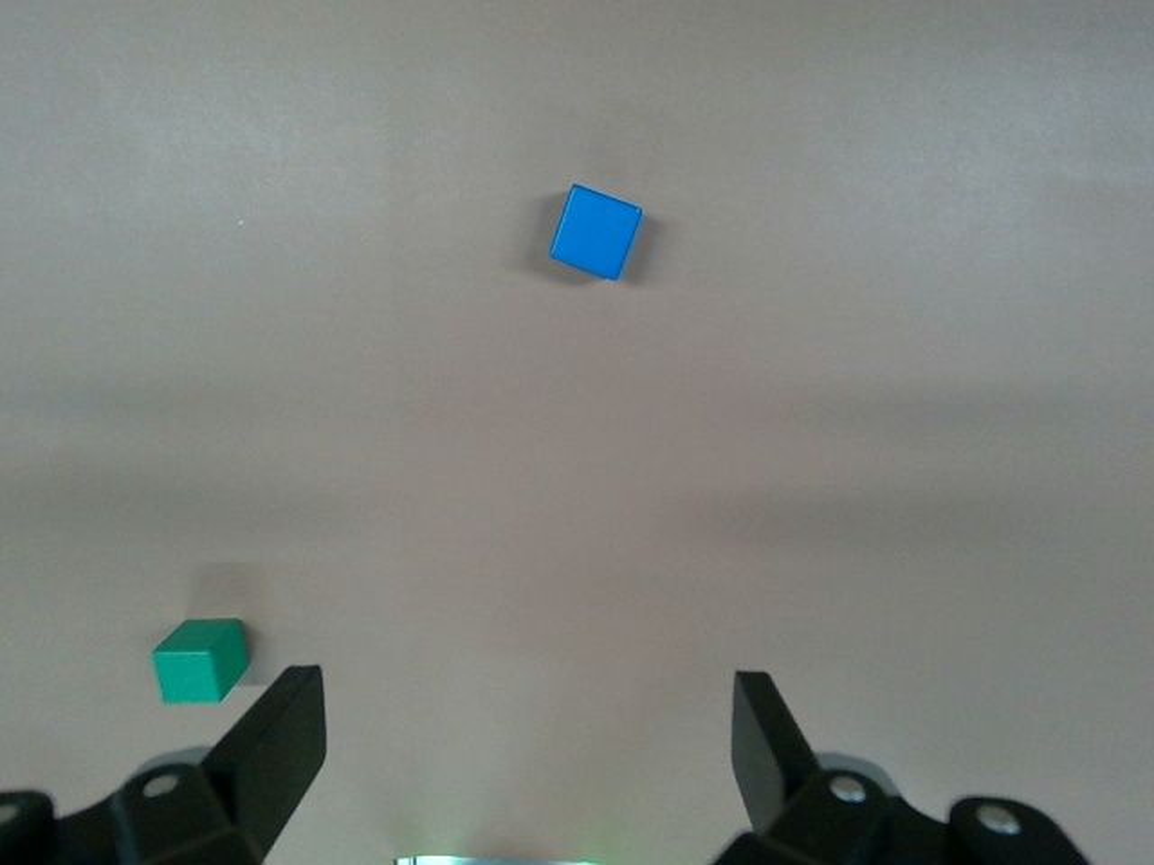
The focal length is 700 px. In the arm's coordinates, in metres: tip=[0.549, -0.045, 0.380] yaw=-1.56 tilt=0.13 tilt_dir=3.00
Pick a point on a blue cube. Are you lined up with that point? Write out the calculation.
Blue cube: pixel (595, 233)
Where the gripper would land: (571, 391)
Offset right in the image ≈ 0.018 m
Offset up in the image ≈ 0.117 m
Image right, in the arm's axes = (cos(yaw), sin(yaw)) = (cos(-1.56), sin(-1.56)) = (0.011, -1.000)
Image up, in the arm's axes = (-sin(yaw), cos(yaw)) = (1.000, 0.011)
Move = offset right × image right + offset up × image up = 0.018 × (0.011, -1.000) + 0.117 × (1.000, 0.011) = (0.117, -0.017) m
Goal = tip + move = (0.549, -0.045) + (0.117, -0.017) = (0.666, -0.062) m
Length of the move = √(0.117² + (-0.017)²) = 0.118 m
Lined up (within 0.02 m)? 0.118 ≥ 0.02, so no
